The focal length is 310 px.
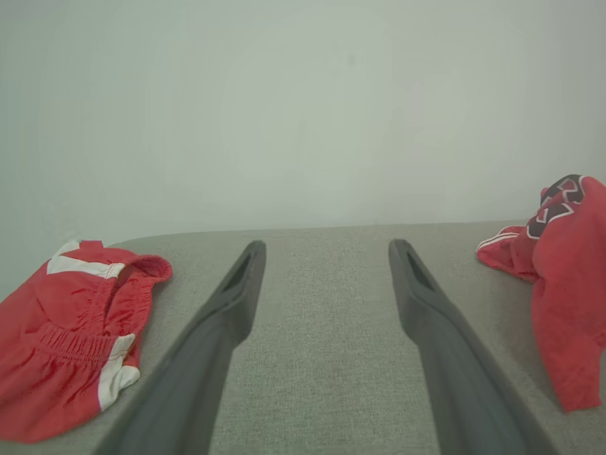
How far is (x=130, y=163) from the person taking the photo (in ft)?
2.05

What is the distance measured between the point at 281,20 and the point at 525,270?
52.5cm

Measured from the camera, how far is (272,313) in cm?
30.2

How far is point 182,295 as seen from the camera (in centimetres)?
34.3

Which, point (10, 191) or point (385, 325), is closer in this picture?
point (385, 325)

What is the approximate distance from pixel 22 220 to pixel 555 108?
1123 millimetres

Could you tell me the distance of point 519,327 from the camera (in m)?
0.26

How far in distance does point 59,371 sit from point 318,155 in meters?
0.51

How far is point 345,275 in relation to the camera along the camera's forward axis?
0.35 m

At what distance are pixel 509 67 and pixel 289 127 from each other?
42.1 centimetres

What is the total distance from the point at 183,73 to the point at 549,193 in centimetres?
58.0

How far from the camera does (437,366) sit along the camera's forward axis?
6.5 cm

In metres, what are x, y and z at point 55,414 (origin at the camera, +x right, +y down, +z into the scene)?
(-0.173, 0.130, 0.211)

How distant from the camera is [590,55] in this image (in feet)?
1.70

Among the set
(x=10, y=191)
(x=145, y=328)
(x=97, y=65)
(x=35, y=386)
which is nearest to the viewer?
(x=35, y=386)

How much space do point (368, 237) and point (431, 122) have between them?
0.30 m

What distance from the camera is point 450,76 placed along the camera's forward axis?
0.55 meters

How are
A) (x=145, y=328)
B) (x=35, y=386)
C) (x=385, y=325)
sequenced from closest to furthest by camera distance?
(x=35, y=386) → (x=385, y=325) → (x=145, y=328)

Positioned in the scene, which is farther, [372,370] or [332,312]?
[332,312]

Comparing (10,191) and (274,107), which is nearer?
(274,107)

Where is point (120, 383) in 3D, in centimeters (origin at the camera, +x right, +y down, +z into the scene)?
(-14.1, 12.1, 23.7)

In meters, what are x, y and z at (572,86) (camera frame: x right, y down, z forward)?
(0.518, -0.273, 0.543)

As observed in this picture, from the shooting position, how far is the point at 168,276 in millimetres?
363
